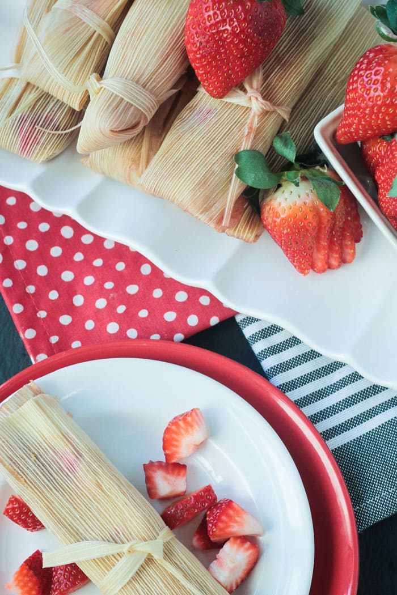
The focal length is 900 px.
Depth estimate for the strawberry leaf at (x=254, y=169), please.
17.0 inches

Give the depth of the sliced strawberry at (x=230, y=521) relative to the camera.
16.1 inches

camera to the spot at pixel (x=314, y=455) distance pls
16.8 inches

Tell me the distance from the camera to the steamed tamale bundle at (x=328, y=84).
18.0 inches

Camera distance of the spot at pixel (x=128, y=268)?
19.5 inches

